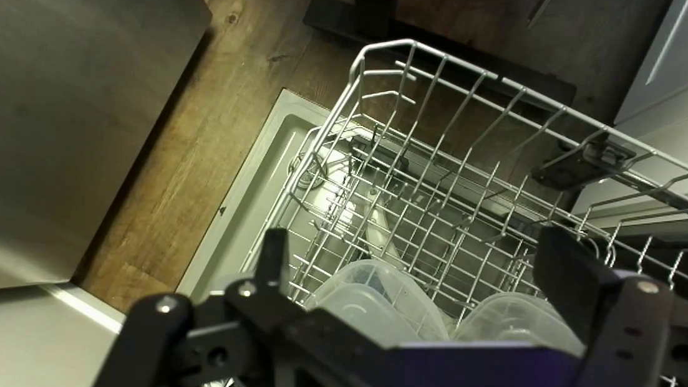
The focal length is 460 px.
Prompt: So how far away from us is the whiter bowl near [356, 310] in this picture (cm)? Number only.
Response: 47.5

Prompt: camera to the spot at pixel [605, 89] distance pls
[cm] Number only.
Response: 121.4

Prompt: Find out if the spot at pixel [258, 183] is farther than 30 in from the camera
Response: yes

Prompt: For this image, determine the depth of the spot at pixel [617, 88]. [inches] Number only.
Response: 47.7

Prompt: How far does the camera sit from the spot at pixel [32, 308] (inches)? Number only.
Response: 37.5

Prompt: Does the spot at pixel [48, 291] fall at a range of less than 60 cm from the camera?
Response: no

